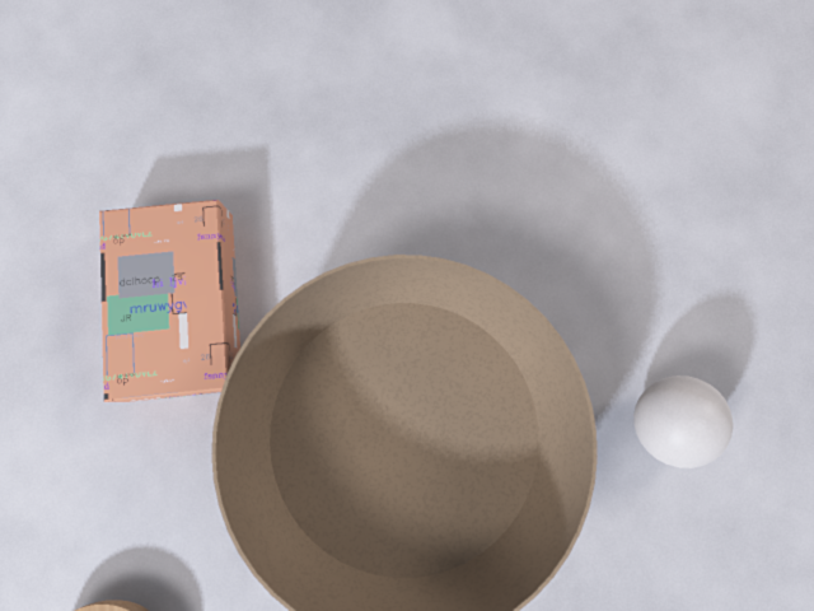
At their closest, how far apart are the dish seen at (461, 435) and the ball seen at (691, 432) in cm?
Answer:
3
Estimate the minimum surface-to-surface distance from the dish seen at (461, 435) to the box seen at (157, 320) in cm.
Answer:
1
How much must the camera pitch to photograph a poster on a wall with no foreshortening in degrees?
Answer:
81
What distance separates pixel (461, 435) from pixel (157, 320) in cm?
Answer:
15
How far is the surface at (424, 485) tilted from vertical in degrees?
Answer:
90
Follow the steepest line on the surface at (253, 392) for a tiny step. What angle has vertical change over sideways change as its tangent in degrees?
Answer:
76
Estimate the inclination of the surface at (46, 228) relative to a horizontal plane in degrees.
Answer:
0
